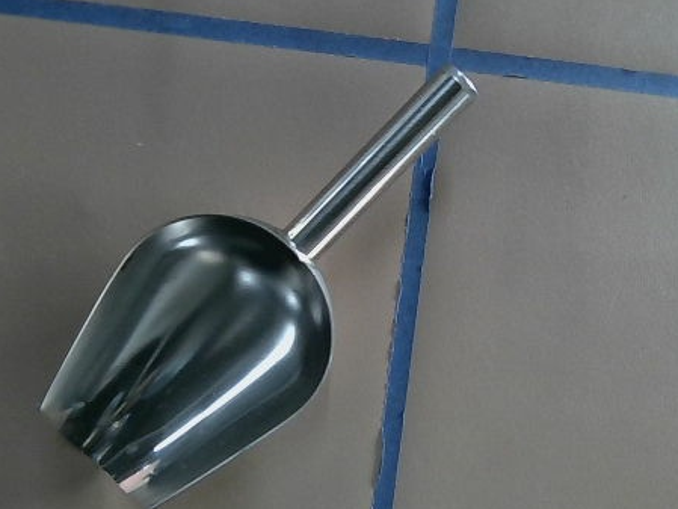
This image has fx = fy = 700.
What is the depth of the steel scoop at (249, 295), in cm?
30.7
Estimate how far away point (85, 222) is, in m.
0.328
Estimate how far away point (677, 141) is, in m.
0.330
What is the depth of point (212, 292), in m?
0.296
